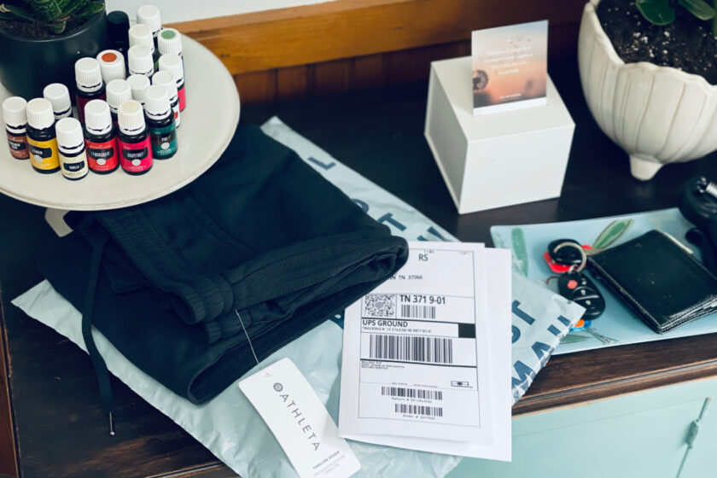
Query: If I'm looking through this camera, how far away is the white display box? Reply in plain English.
Result: The camera is 4.1 feet from the white display box.
Query: Does the yellow essential oil bottle at [42, 136] have a width larger than 0.2 feet? Return a boolean.
Result: false
Query: Please tell me the depth of the yellow essential oil bottle at [42, 136] as seen from the camera. Reply in plain English.
Result: Depth: 3.6 feet.
Query: Width of the printed card please. Reply in plain English.
Result: Maybe 0.3 feet.
Query: How far is the printed card at [510, 67] located from the essential oil bottle at [134, 139]? Reply in plain English.
Result: Approximately 1.3 feet.
